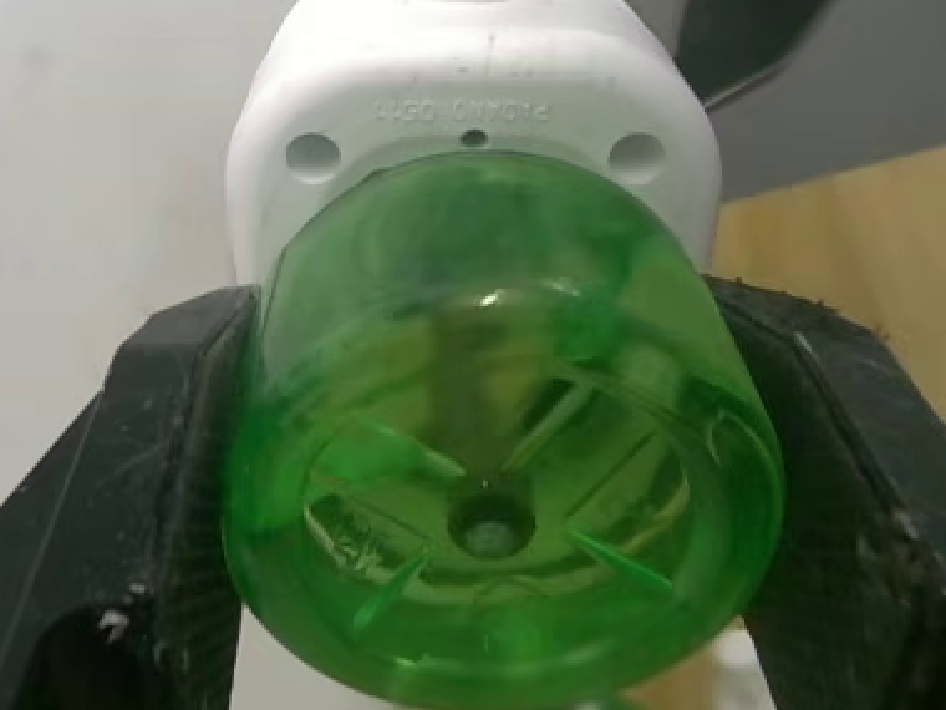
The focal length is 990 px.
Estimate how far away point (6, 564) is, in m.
0.062
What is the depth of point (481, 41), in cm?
9.3
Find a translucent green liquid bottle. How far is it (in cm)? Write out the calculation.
Pixel: (506, 459)
Edge pixels: (244, 408), (777, 462)
Size in pixels = sqrt((777 - 244)^2 + (462 - 408)^2) = 536 px
Real size: about 3.8 cm
Distance = focal length * real size / size in pixels = 990 * 3.8 / 536 = 7.0 cm
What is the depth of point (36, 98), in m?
0.249
